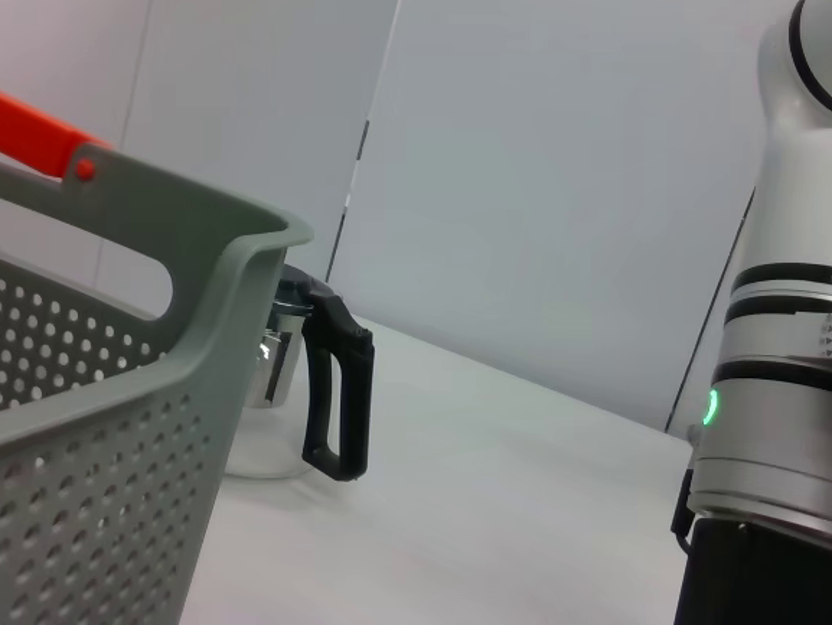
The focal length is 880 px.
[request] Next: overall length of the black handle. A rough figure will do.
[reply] Around 11cm, longest side.
